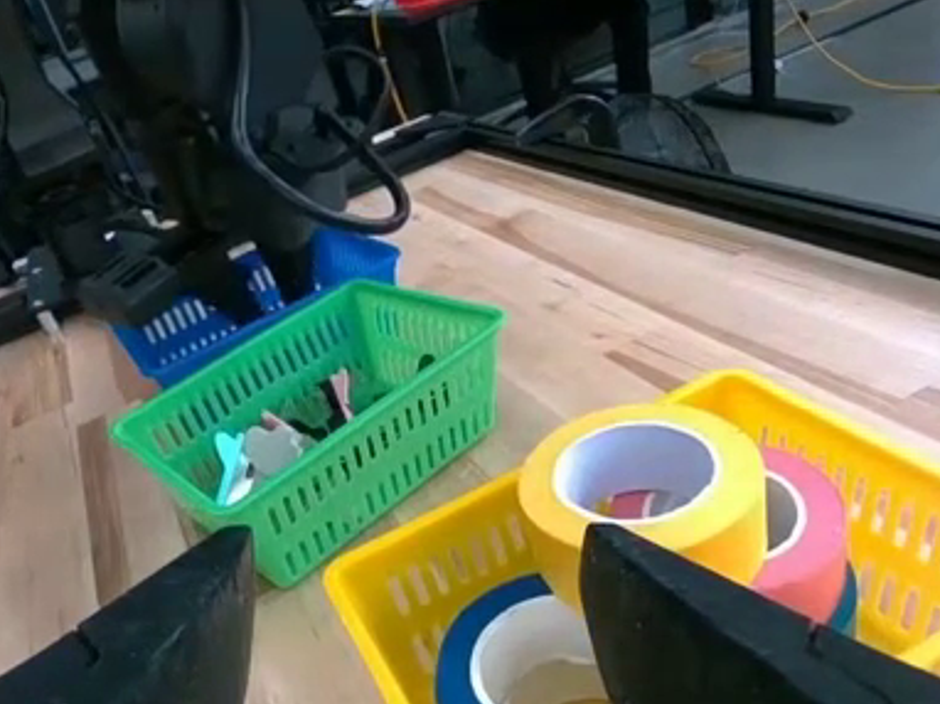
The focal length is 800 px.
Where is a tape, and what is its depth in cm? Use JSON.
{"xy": [532, 656], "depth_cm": 21.1}
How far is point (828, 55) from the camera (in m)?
3.338
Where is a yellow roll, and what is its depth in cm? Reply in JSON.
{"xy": [660, 446], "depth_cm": 22.0}
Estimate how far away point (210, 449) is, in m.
0.379
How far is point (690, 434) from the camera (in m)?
0.211
